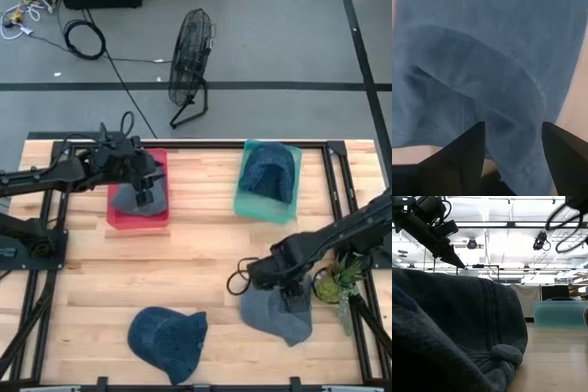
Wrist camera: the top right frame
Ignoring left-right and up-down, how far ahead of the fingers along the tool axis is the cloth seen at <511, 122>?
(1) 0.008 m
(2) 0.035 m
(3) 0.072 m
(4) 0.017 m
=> 2
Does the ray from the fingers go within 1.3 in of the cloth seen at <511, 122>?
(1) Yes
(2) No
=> 1
